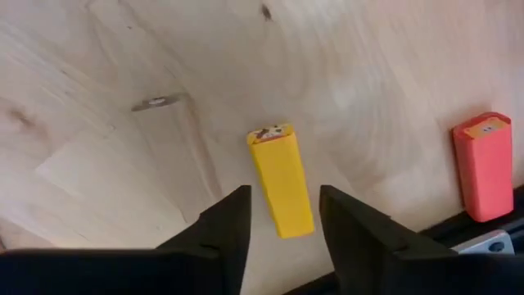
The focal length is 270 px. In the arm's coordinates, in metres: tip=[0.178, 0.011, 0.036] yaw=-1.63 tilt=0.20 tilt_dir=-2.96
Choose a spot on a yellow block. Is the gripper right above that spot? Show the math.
Yellow block: at (282, 180)
Going straight down, the gripper lands at: (282, 157)
Gap right in the picture ≈ 0.000 m
Gap up in the picture ≈ -0.014 m
Picture right, in the arm's axes = (cos(yaw), sin(yaw)) = (cos(-1.63), sin(-1.63)) = (-0.059, -0.998)
Picture up, in the arm's axes = (-sin(yaw), cos(yaw)) = (0.998, -0.059)
Move = gap right × picture right + gap up × picture up = 0.000 × (-0.059, -0.998) + (-0.014) × (0.998, -0.059) = (-0.014, 0.001) m
Target = tip + move = (0.178, 0.011) + (-0.014, 0.001) = (0.164, 0.012) m
Distance to move = √((-0.014)² + 0.001²) = 0.014 m
Lined up (within 0.02 m)? 0.014 < 0.02, so yes
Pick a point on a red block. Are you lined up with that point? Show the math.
Red block: at (483, 164)
Going straight down, the gripper lands at: (282, 157)
Gap right in the picture ≈ 0.115 m
Gap up in the picture ≈ -0.012 m
Picture right, in the arm's axes = (cos(yaw), sin(yaw)) = (cos(-1.63), sin(-1.63)) = (-0.059, -0.998)
Picture up, in the arm's axes = (-sin(yaw), cos(yaw)) = (0.998, -0.059)
Move = gap right × picture right + gap up × picture up = 0.115 × (-0.059, -0.998) + (-0.012) × (0.998, -0.059) = (-0.019, -0.114) m
Target = tip + move = (0.178, 0.011) + (-0.019, -0.114) = (0.159, -0.103) m
Distance to move = √((-0.019)² + (-0.114)²) = 0.116 m
Lined up (within 0.02 m)? 0.116 ≥ 0.02, so no
